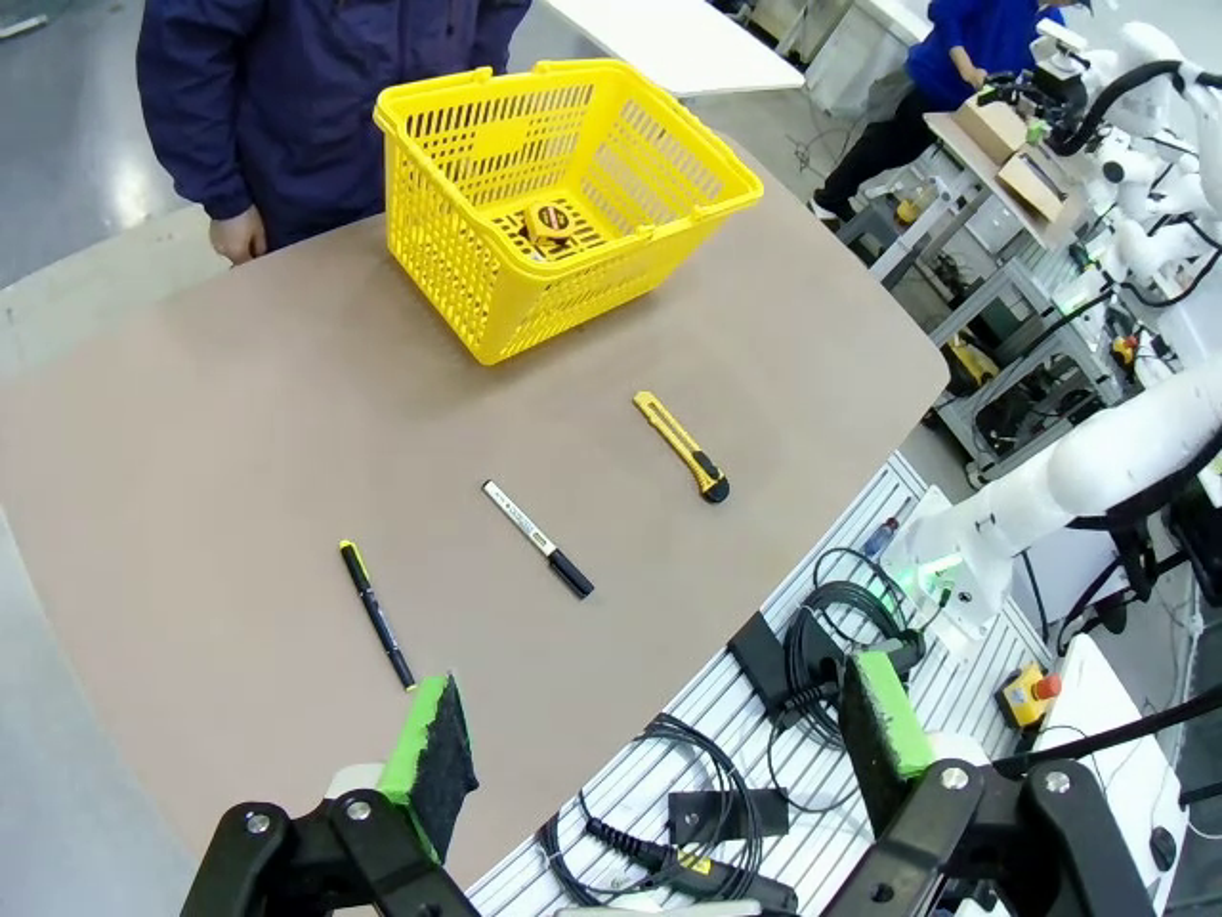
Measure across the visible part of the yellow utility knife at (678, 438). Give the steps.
True span ≈ 14.1 cm
Edges: (645, 392), (723, 499)
Span in the image = √((723 − 645)² + (499 − 392)²) = 132 px
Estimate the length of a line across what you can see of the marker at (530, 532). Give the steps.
True span ≈ 13.5 cm
Edges: (483, 484), (588, 593)
Span in the image = √((588 − 483)² + (593 − 484)²) = 151 px
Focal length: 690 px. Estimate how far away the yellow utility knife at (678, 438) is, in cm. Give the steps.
Depth = focal length × true span / span in the image = 690 × 14.1 / 132 = 73.7 cm
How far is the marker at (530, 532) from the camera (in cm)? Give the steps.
Depth = focal length × true span / span in the image = 690 × 13.5 / 151 = 61.7 cm
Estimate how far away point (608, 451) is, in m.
0.70
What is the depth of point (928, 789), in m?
0.09
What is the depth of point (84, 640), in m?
0.42
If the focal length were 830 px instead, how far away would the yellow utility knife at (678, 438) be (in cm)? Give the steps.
Depth = focal length × true span / span in the image = 830 × 14.1 / 132 = 88.7 cm
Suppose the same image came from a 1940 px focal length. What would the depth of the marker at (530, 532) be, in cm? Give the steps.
Depth = focal length × true span / span in the image = 1940 × 13.5 / 151 = 173.4 cm
